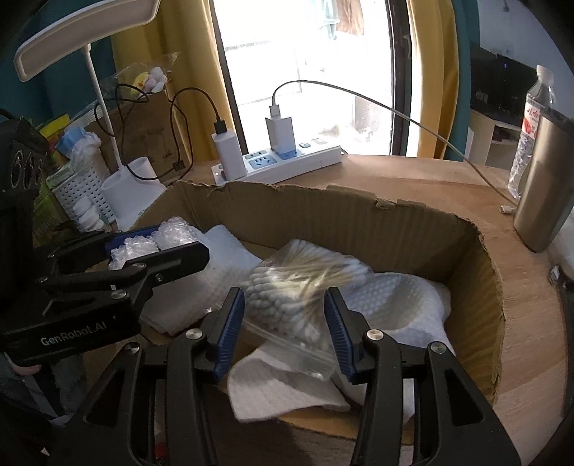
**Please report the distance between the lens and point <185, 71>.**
0.325 metres.

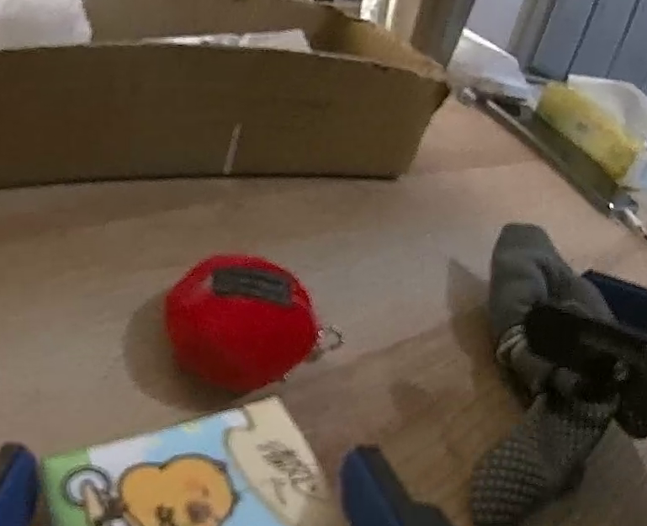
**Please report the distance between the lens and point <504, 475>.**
0.150 metres.

